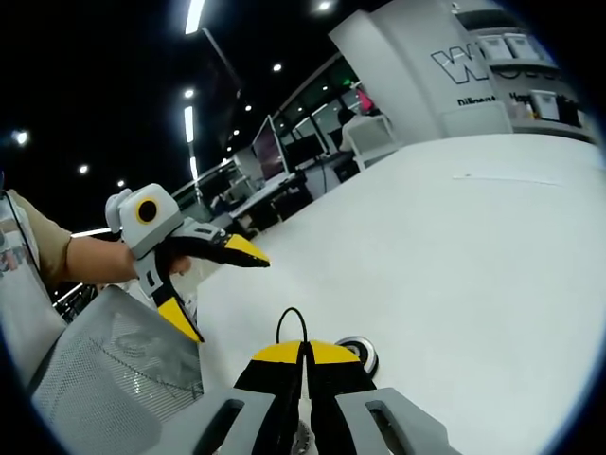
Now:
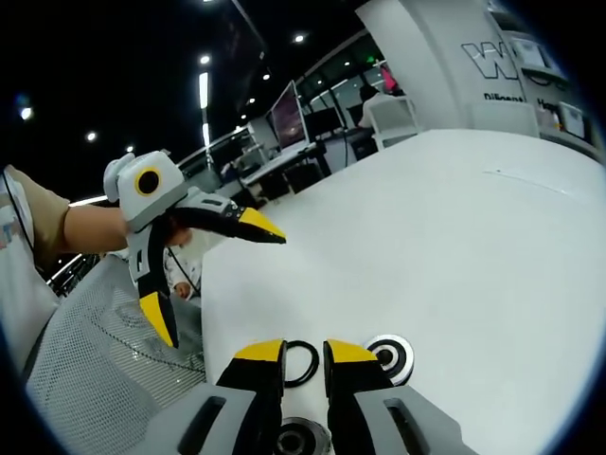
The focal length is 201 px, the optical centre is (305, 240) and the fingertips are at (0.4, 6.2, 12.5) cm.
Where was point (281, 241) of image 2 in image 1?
[265, 264]
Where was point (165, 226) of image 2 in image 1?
[165, 253]
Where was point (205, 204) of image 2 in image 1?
[198, 232]
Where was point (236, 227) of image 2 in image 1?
[224, 254]
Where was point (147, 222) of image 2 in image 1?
[148, 249]
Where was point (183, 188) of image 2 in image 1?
[179, 217]
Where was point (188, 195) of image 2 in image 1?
[184, 224]
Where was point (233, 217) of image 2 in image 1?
[220, 243]
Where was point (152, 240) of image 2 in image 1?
[158, 263]
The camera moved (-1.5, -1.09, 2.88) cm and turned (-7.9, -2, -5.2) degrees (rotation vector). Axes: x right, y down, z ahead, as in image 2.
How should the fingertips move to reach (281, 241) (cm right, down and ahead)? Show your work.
Same point in image 1: (265, 264)
Lens distortion: small
Without the rotation = (265, 264) rotated by (7.9, 2, 5.2) degrees = (272, 233)
Disparity in x = 272 - 281 = -9 px, too small to triangulate
Depth ~ 17.9 cm
Right of the camera = (x - centre x) * depth / focal length = (281 - 305) * 17.9 / 201 = -2.1 cm
Down from the camera = (y - centre y) * depth / focal length = (241 - 240) * 17.9 / 201 = 0.1 cm
From the fingertips = (right, down, depth) - fingertips = (-2.1, 0.1, 17.9) - (0.4, 6.2, 12.5) = (-2.5, -6.1, 5.4) cm
Would closing now pinch that exact spot? no
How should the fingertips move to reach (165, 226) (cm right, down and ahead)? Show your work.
Same point in image 1: (165, 253)
Lens distortion: too large to triangulate
Depth ~ 19.4 cm
Right of the camera ~ -16.6 cm
Down from the camera ~ -1.8 cm
From the fingertips = (right, down, depth) - fingertips = (-16.6, -1.8, 19.4) - (0.4, 6.2, 12.5) = (-17.0, -8.0, 6.9) cm
Would closing now pinch that exact spot? no
